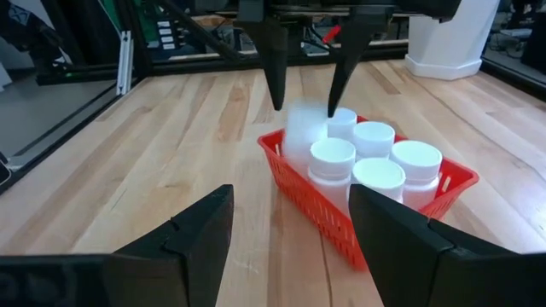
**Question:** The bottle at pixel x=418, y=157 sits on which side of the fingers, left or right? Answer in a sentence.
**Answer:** With the gripper as reference, the bottle at pixel x=418, y=157 sits to the right.

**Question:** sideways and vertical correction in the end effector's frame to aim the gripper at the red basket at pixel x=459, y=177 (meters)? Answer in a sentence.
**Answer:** To center the red basket at pixel x=459, y=177 on the tool axis, the gripper moves 0.134 meters right and 0.037 meters down.

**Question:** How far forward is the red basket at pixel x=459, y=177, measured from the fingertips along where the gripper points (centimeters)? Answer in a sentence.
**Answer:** Projected onto the approach axis, the distance from the fingertips to the red basket at pixel x=459, y=177 comes to 9.6 centimeters.

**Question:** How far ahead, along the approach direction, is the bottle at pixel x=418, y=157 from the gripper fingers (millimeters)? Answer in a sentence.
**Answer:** The bottle at pixel x=418, y=157 lies ahead of the gripper tips, along the gripper axis, by 92 millimeters.

